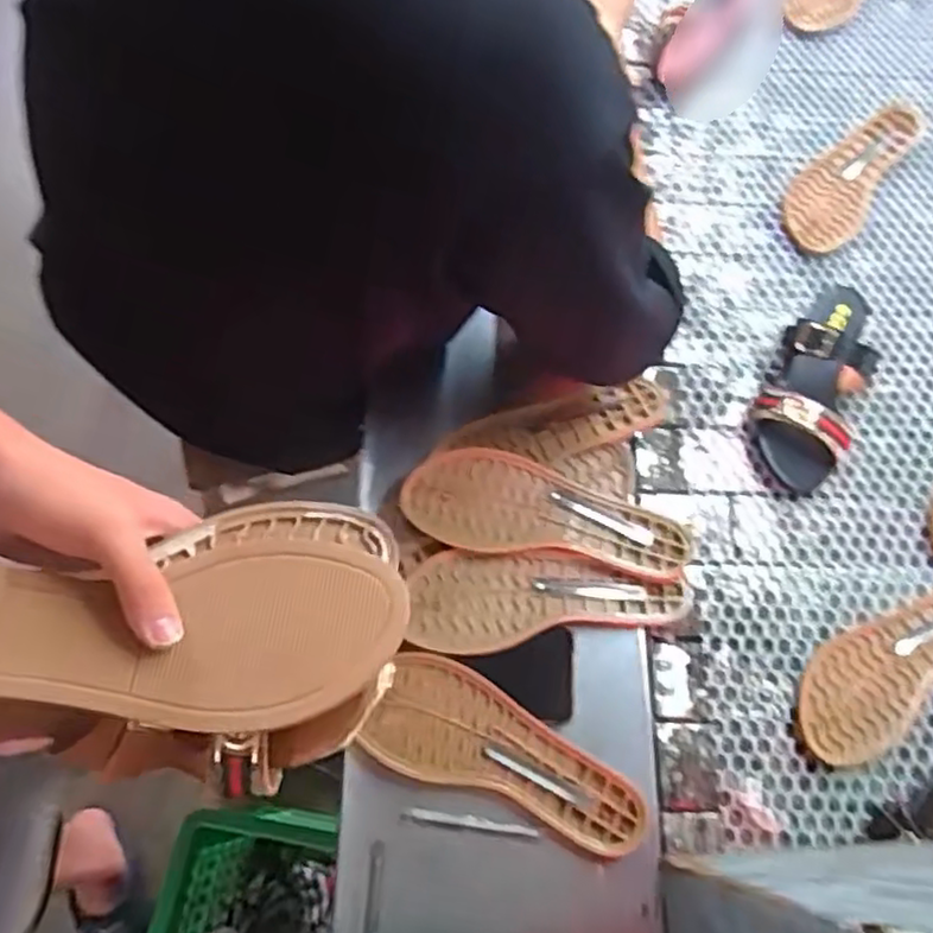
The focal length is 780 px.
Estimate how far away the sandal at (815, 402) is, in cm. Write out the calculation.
Edge pixels: (860, 293), (772, 486)
Real size: about 19.9 cm
Size in pixels = sqrt((860 - 772)^2 + (486 - 293)^2) = 212 px
Distance from the camera = focal length * real size / size in pixels = 780 * 19.9 / 212 = 73.2 cm
